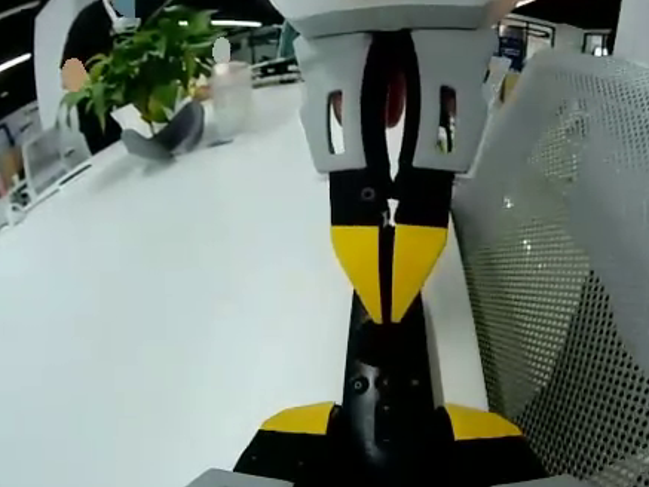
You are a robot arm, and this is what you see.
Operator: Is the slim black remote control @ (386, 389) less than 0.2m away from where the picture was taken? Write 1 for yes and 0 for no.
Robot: 1
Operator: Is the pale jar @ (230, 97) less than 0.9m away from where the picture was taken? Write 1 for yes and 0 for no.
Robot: 1
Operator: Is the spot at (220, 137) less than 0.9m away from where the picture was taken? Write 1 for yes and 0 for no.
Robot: 1
